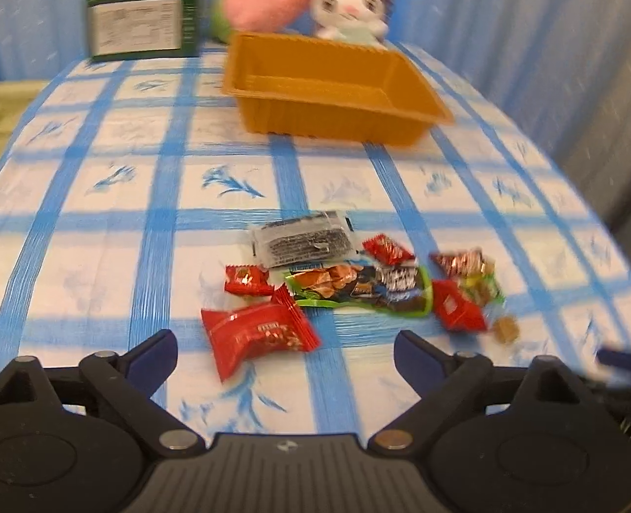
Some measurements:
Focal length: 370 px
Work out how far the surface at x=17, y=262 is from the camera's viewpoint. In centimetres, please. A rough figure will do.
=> Its depth is about 24 centimetres.
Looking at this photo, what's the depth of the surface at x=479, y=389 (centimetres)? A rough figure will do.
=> I'd estimate 8 centimetres.
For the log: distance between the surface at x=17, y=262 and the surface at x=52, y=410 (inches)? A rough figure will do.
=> approx 11 inches
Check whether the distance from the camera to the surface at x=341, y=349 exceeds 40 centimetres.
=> No.
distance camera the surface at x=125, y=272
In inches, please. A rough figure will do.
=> Estimated at 10 inches.
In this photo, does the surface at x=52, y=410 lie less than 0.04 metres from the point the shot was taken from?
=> No.
